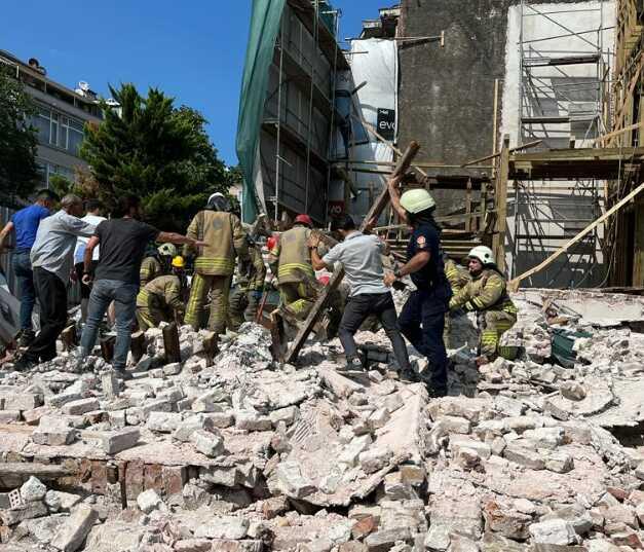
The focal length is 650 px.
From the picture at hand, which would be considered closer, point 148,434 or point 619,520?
point 619,520

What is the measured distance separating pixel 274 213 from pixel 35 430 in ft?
38.9

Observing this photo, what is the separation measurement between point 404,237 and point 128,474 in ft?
40.6

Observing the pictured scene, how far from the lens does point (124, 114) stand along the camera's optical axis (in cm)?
1888

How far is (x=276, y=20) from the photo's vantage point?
47.1ft

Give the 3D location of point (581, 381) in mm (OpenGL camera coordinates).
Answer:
(2628, -1070, -6586)

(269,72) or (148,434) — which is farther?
(269,72)

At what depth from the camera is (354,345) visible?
577 centimetres

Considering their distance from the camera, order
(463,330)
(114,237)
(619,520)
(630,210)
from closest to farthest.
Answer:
1. (619,520)
2. (114,237)
3. (463,330)
4. (630,210)

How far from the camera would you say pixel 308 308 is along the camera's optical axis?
23.2 feet

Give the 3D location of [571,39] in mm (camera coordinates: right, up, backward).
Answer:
(6779, 6417, -17688)

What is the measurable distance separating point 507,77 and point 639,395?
548 inches

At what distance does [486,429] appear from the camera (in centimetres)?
434

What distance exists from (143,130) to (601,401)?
15.9m

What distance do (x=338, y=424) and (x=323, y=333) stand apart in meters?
2.90

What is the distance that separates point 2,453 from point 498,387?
14.1 ft

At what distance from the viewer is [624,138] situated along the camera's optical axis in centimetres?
1512

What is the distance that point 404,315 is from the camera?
577cm

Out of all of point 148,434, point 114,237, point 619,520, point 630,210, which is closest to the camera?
point 619,520

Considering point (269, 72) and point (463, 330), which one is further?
point (269, 72)

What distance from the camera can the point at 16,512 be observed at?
136 inches

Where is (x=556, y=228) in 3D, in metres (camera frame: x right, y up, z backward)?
(6.13, 1.24, -17.05)

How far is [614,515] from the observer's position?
348cm
